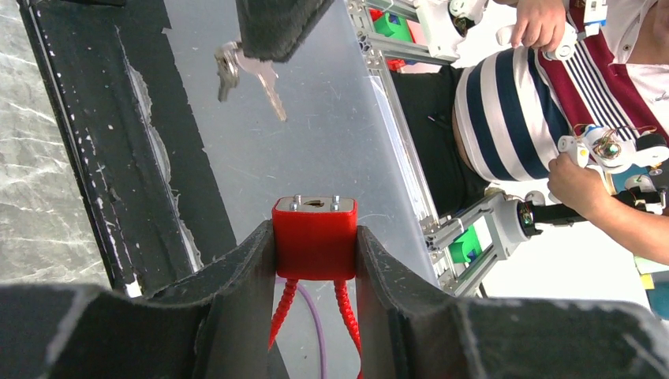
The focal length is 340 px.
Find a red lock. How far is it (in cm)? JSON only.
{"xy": [314, 221], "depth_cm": 12.9}
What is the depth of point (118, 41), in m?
0.35
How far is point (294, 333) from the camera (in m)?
0.41
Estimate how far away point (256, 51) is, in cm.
10.9
